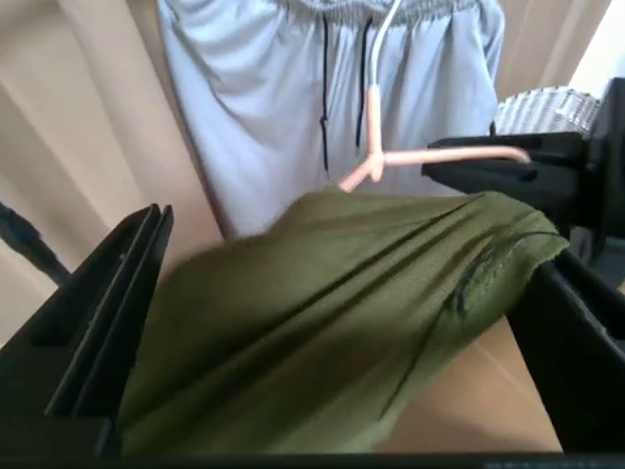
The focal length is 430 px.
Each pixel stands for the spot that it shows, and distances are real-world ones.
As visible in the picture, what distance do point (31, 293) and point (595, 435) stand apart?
929mm

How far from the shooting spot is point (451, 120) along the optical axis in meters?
0.50

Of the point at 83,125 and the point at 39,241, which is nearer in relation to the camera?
the point at 39,241

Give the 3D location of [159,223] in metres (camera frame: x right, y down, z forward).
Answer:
(-0.055, -0.004, 0.151)

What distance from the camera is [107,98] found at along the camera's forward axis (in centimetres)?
58.0

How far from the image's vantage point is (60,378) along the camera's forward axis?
0.289ft

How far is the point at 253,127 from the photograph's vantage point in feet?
2.15

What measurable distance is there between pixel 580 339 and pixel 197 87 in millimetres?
590

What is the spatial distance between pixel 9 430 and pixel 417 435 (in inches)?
44.54

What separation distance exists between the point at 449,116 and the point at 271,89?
0.792 ft

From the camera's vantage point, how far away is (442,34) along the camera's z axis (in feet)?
1.48

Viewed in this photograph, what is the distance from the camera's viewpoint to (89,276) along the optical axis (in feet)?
0.38

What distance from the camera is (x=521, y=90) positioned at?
134.2 centimetres

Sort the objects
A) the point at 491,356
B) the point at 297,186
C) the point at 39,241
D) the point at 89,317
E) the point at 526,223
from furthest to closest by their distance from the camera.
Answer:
the point at 491,356, the point at 297,186, the point at 39,241, the point at 526,223, the point at 89,317

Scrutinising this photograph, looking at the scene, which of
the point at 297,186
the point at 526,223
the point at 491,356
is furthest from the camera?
the point at 491,356

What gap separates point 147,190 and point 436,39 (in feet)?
1.72

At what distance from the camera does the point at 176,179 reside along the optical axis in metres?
0.71

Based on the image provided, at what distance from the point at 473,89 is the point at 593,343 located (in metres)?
0.42

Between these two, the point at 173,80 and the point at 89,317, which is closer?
the point at 89,317

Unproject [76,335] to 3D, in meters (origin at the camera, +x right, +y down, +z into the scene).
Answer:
(-0.057, 0.024, 0.100)

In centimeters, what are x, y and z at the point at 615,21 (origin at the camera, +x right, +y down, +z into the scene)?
(86.9, -61.5, 128.0)

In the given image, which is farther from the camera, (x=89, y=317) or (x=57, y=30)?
(x=57, y=30)

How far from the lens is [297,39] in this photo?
1.687ft
